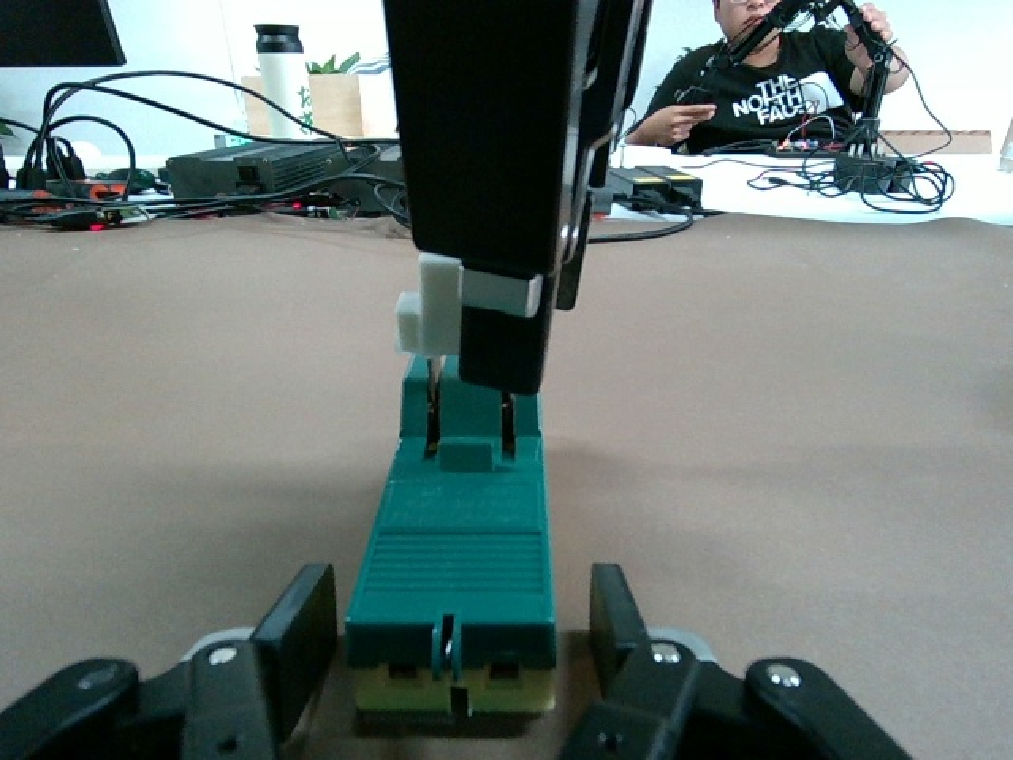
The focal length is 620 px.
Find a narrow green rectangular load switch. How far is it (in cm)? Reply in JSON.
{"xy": [451, 610], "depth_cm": 12.7}
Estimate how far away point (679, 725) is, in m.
0.09
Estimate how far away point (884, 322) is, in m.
0.35
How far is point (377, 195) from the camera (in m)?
0.58
